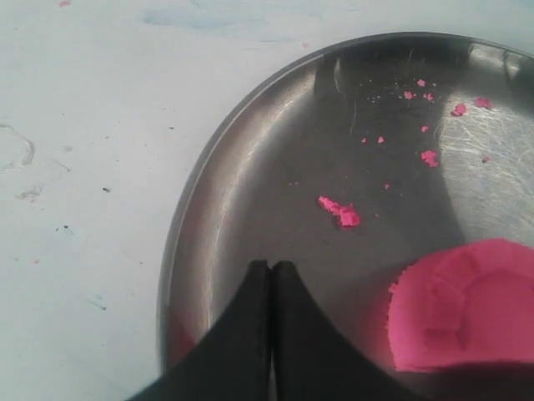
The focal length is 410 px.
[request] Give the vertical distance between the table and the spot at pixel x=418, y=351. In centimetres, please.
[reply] 2.4 cm.
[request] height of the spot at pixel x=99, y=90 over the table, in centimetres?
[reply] 0.0 cm.
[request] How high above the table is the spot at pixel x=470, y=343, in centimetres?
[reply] 3.4 cm.
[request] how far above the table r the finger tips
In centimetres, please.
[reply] 4.1 cm.
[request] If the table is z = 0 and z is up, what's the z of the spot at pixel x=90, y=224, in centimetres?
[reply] 0.0 cm.
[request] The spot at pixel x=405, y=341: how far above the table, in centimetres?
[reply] 1.9 cm.
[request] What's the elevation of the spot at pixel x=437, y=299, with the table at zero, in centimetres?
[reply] 3.2 cm.
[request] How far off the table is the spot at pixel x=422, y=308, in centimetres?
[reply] 2.7 cm.
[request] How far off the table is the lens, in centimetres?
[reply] 16.1 cm.
